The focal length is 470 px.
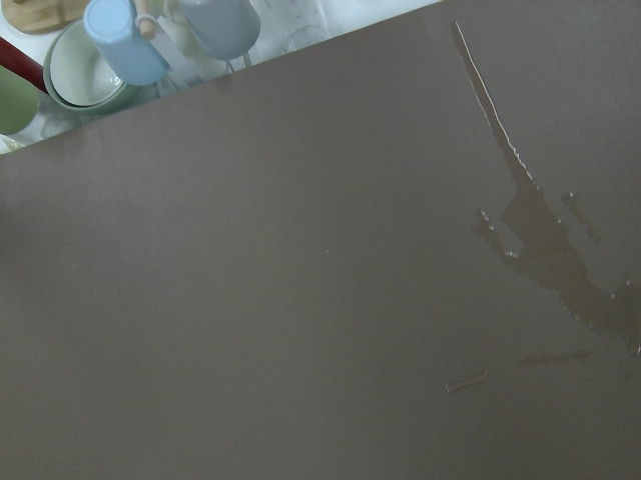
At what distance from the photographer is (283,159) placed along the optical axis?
1.539 ft

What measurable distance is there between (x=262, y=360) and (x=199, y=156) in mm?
219

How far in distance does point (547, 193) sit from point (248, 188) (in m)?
0.282

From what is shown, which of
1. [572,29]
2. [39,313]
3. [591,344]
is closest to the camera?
[591,344]

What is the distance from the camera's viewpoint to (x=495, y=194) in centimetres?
42.8

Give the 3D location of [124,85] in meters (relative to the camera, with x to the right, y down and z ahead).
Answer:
(-0.243, -0.195, 0.575)

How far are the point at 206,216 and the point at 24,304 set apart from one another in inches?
8.65

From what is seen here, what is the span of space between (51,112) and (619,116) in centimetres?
66.9

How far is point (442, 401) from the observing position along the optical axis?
40.8 centimetres

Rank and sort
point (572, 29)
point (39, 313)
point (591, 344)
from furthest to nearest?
1. point (39, 313)
2. point (572, 29)
3. point (591, 344)

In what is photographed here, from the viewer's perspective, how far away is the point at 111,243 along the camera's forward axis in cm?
48.7

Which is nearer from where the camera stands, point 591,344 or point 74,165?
point 591,344

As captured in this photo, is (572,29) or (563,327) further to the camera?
(572,29)

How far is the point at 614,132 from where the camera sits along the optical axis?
418mm

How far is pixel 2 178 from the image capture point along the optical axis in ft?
1.718

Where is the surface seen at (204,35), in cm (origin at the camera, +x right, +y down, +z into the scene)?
(-12.2, -21.8, 49.0)

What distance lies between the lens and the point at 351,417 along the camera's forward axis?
418 millimetres

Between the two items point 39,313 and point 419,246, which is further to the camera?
point 39,313

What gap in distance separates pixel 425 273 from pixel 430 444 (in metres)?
0.149

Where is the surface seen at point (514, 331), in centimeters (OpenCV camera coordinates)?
(16.9, 7.8, 40.7)

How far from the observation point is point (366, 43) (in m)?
0.473

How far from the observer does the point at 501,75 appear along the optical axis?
44.4 cm

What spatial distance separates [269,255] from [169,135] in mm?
173
